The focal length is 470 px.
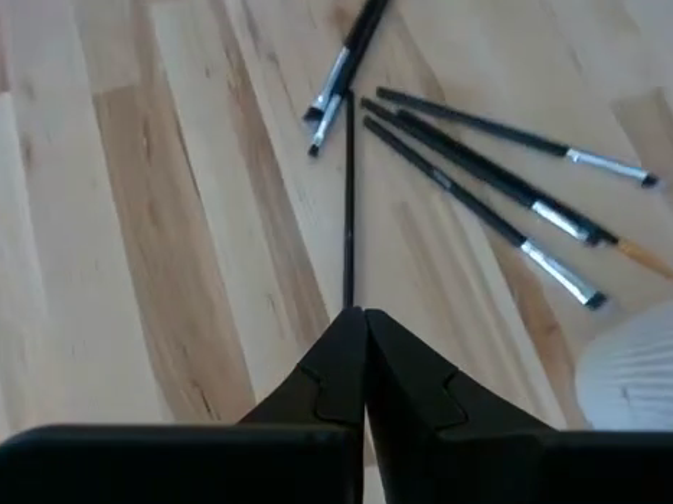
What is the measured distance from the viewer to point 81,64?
0.262 meters

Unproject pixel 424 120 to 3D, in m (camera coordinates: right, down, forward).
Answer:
(0.047, -0.071, 0.253)

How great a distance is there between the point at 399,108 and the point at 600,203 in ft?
0.374

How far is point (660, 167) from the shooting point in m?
0.247

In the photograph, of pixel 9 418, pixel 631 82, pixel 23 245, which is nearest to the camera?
pixel 9 418

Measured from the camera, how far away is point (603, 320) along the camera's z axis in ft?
0.736

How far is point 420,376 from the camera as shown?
0.238 feet

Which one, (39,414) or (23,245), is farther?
(23,245)

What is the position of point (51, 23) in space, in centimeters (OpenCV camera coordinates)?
(-16.9, -13.6, 27.0)

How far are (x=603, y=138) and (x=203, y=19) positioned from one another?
0.764 ft

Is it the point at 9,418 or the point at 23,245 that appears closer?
the point at 9,418

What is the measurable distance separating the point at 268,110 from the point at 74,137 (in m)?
0.108

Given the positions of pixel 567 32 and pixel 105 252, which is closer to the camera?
pixel 105 252

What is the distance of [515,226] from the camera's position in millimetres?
237

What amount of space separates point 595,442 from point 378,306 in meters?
0.190

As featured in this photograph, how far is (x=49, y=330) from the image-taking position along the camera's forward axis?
22.1 centimetres

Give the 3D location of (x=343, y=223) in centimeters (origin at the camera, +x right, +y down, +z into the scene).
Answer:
(0.3, -1.4, 23.7)

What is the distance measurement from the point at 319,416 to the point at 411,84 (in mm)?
234

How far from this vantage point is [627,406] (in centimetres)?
17.0

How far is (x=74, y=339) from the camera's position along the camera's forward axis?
8.65 inches

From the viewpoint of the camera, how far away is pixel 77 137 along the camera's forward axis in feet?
0.819

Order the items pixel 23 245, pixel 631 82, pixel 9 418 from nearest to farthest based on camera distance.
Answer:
1. pixel 9 418
2. pixel 23 245
3. pixel 631 82
